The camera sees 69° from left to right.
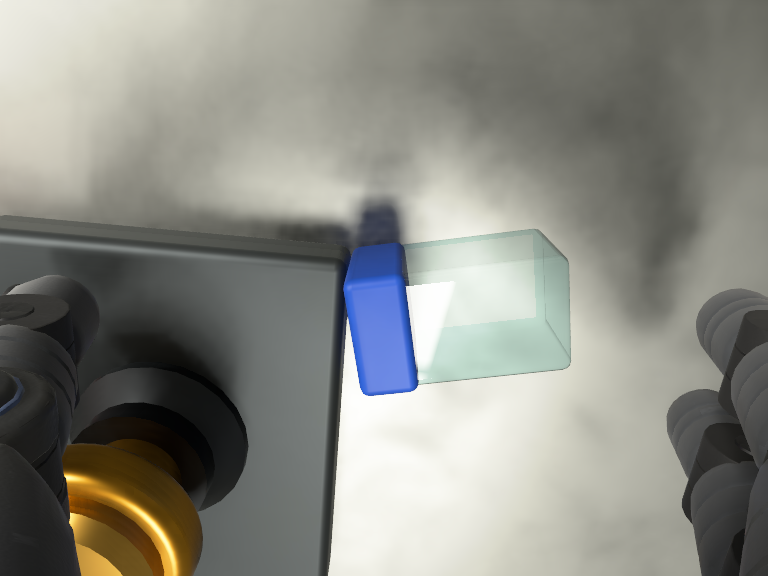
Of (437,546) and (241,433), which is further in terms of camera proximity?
(437,546)

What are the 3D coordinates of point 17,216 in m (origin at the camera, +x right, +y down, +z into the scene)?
(-0.122, -0.024, 0.185)

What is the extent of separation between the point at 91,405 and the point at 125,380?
0.01m

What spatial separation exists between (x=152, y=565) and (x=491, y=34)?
17.2 cm

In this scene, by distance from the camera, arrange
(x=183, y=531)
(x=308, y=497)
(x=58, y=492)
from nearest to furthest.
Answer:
(x=58, y=492) < (x=183, y=531) < (x=308, y=497)

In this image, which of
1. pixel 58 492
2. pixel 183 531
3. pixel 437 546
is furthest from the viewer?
pixel 437 546

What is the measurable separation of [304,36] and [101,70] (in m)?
0.06

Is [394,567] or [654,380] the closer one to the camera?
[654,380]

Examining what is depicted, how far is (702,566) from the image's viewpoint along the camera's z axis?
10.9cm

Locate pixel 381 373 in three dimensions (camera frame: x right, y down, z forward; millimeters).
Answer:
(-1, 25, 164)

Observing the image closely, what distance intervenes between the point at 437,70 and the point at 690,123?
3.19 inches

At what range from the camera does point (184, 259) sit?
0.17 m

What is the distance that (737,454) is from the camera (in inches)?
4.93

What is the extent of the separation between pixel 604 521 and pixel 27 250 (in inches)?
9.22

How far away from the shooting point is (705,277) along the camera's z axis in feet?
0.63

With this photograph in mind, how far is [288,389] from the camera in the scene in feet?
0.61

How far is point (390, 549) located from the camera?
0.24 metres

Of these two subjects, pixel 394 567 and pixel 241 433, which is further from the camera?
pixel 394 567

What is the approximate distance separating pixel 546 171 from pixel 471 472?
12.0 cm

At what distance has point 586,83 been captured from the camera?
0.17 metres

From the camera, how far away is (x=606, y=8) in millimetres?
164

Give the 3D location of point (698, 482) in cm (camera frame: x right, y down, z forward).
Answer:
(7.2, 4.4, 12.7)

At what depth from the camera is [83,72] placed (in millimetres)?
173
